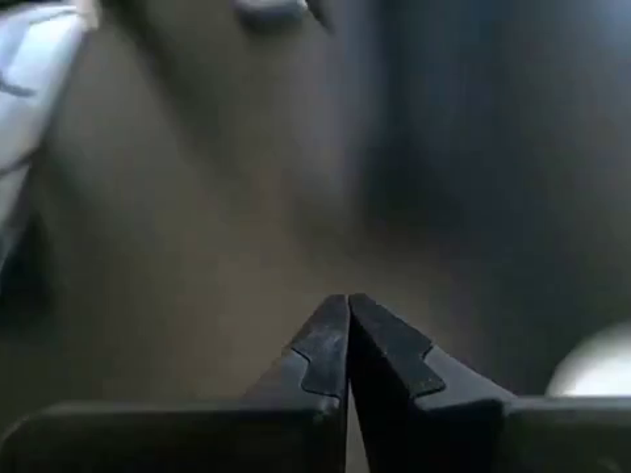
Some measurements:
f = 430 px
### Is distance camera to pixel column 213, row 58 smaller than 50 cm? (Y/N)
Y

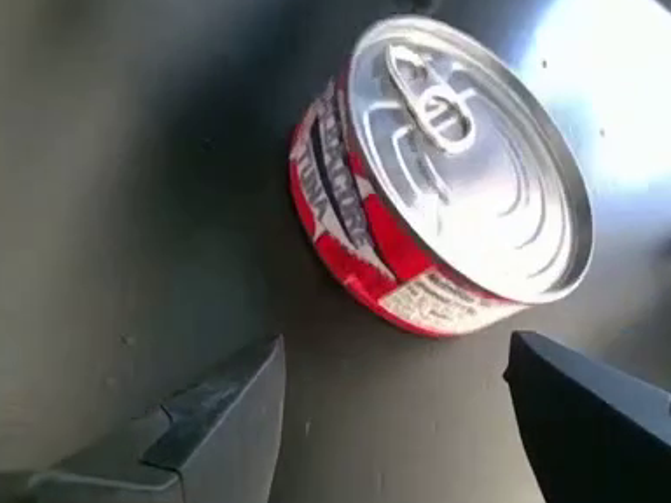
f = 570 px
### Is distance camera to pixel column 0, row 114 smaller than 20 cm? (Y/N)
Y

